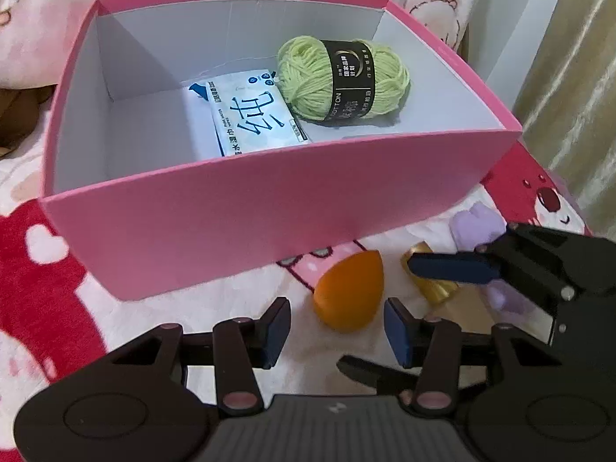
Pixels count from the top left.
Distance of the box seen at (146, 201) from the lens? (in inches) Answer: It's roughly 4.3 in from the lens.
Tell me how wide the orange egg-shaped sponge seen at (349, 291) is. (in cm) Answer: Around 4.2 cm across.
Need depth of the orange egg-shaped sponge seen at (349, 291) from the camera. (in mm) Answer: 194 mm or so.
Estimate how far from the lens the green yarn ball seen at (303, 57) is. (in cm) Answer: 25.0 cm, roughly.
